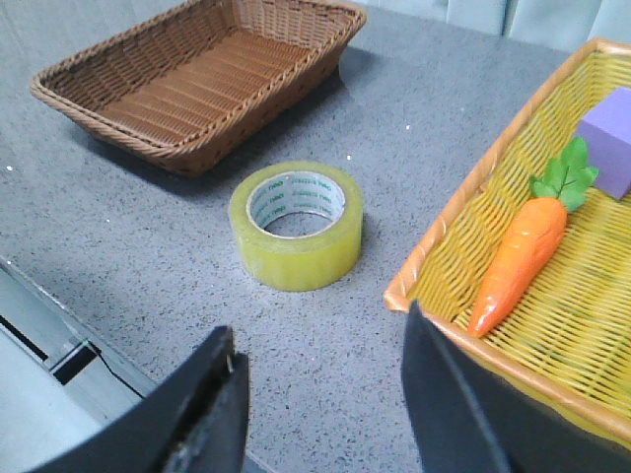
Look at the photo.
Cutting a strip off one side of this photo to lose the purple block seen at (605, 125) but keep the wide translucent yellow tape roll seen at (288, 263), which side should I cut, left or right?
(A) left
(B) right
B

A curtain drawn sideways across the camera's view hides the wide translucent yellow tape roll seen at (288, 263) sooner than the carrot seen at (533, 236). Was it drawn from the right or left?
(A) right
(B) left
B

Scanning the photo from top to bottom, which of the purple block seen at (605, 125) or the carrot seen at (533, 236) would you reach last?
(A) the purple block
(B) the carrot
B

Ranked by vertical place in the image, with rank 1 nearest the top edge, which of the carrot seen at (533, 236) or the purple block seen at (605, 125) has the lower-numbered rank?
(A) the purple block
(B) the carrot
A

